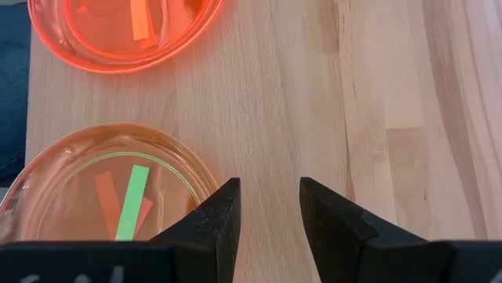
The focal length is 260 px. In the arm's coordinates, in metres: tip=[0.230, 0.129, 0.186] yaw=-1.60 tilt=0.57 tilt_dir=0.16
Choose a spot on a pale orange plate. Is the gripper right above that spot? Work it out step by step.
Pale orange plate: at (110, 189)
Going straight down, the gripper lands at: (275, 190)
Gap right in the image ≈ -0.110 m
Gap up in the image ≈ 0.000 m
Image right, in the arm's axes = (cos(yaw), sin(yaw)) = (cos(-1.60), sin(-1.60)) = (-0.029, -1.000)
Image up, in the arm's axes = (-sin(yaw), cos(yaw)) = (1.000, -0.029)
Move = gap right · image right + gap up · image up = -0.110 · (-0.029, -1.000) + 0.000 · (1.000, -0.029) = (0.003, 0.110) m
Goal = tip + move = (0.230, 0.129) + (0.003, 0.110) = (0.233, 0.239) m
Length of the move = √(0.003² + 0.110²) = 0.110 m
Lined up (within 0.02 m)? 0.110 ≥ 0.02, so no
